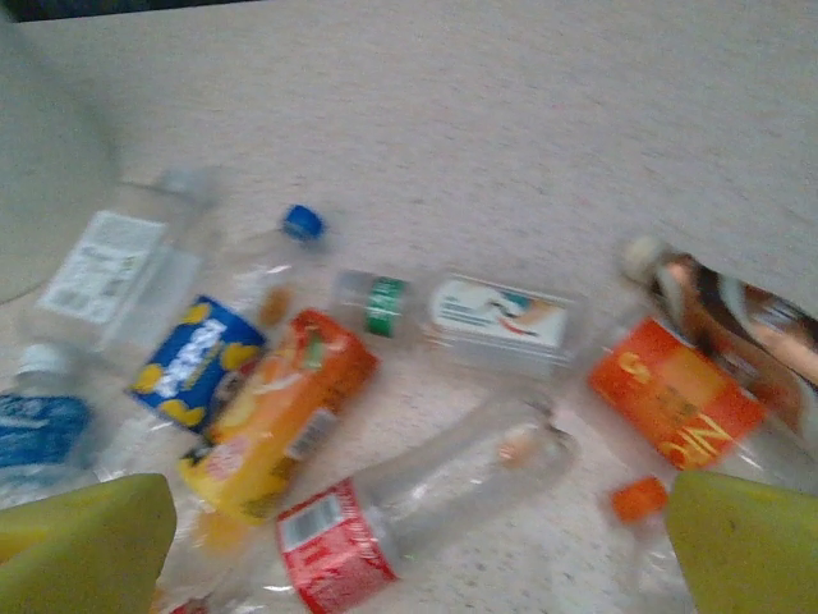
From the gripper, is the orange-labelled bottle near 671,404 toward the left or right edge of the image? right
Moving right, would the orange-filled bottle near 275,409 be retreating from the gripper? no
Would the gripper's fingertips be past the orange-filled bottle near 275,409 after a 100 mm push forward? no
